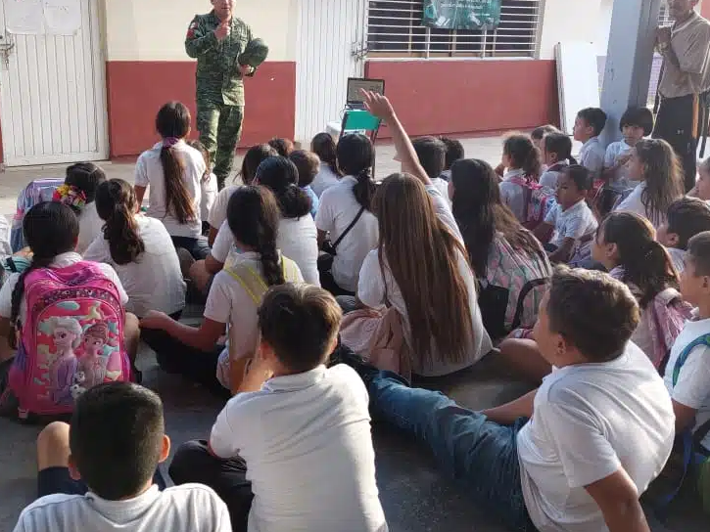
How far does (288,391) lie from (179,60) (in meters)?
6.42

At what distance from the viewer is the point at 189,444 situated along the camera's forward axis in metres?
1.95

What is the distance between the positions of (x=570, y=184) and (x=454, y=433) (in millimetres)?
2057

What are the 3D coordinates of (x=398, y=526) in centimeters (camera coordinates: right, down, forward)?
(12, 71, 210)

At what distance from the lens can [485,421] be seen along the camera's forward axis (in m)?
2.25

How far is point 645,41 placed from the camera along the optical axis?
511 centimetres

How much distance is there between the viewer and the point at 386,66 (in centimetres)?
890

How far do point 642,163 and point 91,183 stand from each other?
2.57m

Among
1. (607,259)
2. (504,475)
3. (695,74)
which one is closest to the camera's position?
(504,475)

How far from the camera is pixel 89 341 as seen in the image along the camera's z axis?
2.23 m

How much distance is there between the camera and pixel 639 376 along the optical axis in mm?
1771

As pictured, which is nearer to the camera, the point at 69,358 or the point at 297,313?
the point at 297,313

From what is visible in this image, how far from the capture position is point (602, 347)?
5.70 ft

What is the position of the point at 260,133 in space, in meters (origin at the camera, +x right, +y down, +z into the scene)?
(-1.02, -1.43, 8.17)

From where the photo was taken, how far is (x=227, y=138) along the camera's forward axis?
5687 mm

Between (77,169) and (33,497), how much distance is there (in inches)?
63.5

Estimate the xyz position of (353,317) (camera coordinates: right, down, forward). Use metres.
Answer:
(-0.01, 0.18, 2.76)

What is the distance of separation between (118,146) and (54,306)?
17.7ft

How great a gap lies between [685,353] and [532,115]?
893 cm

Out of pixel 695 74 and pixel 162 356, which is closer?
pixel 162 356

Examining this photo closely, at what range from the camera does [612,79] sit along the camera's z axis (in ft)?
17.3

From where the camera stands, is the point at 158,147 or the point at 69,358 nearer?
the point at 69,358

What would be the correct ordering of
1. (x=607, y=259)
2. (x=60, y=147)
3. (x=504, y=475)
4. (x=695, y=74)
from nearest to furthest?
(x=504, y=475) → (x=607, y=259) → (x=695, y=74) → (x=60, y=147)
